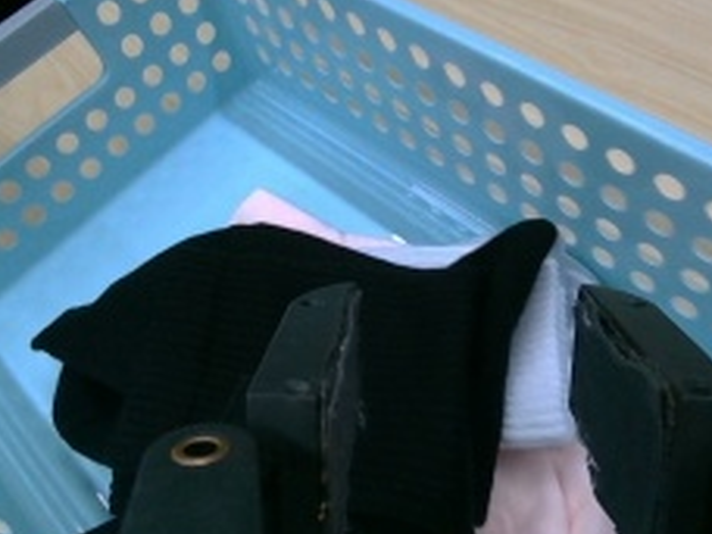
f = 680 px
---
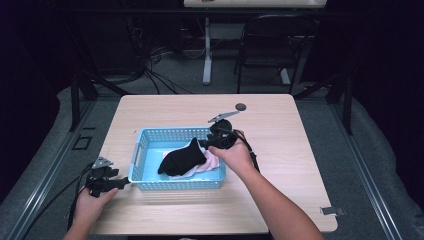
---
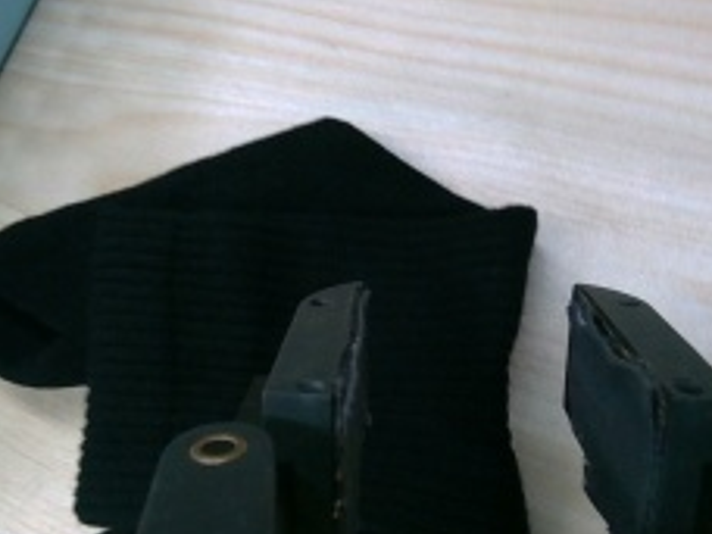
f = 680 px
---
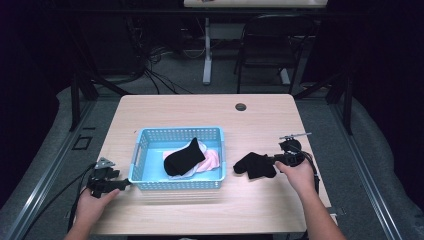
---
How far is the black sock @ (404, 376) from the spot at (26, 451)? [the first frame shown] Roughly 152 millimetres.
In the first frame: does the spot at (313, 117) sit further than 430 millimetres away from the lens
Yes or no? No.
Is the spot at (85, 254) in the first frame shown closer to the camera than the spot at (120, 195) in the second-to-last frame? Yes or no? No.
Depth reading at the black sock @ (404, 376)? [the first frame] Roughly 194 millimetres.
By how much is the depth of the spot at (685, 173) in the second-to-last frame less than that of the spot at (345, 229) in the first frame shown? 119 millimetres.
